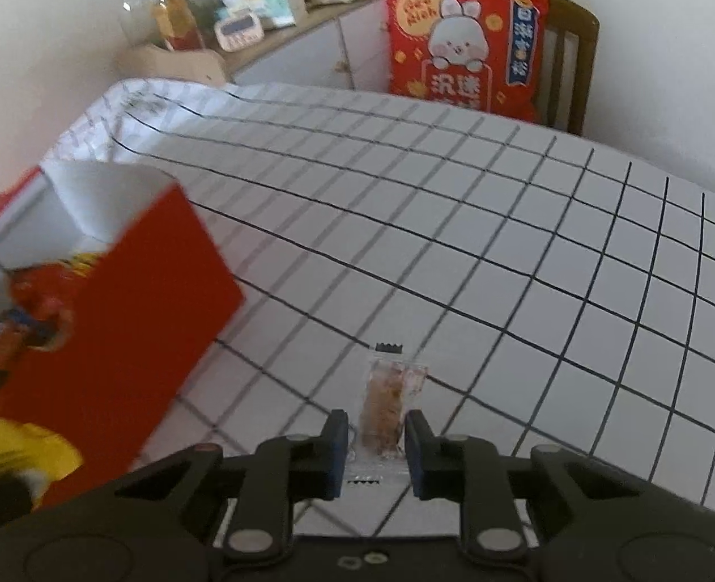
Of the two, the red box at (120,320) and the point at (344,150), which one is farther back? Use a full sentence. Seen from the camera, of the red box at (120,320) and the point at (344,150) the further one is the point at (344,150).
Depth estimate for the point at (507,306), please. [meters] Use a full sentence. In this image, the depth of the point at (507,306) is roughly 0.245 m.
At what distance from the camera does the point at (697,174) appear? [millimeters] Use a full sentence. From the viewpoint of this photo, the point at (697,174) is 733 mm away.
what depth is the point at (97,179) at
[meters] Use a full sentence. The distance between the lens and the point at (97,179) is 0.285 m.
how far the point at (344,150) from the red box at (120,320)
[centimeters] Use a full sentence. The distance of the point at (344,150) from the red box at (120,320) is about 26.2 cm.
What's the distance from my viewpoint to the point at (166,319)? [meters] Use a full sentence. The point at (166,319) appears at a camera distance of 0.230 m.
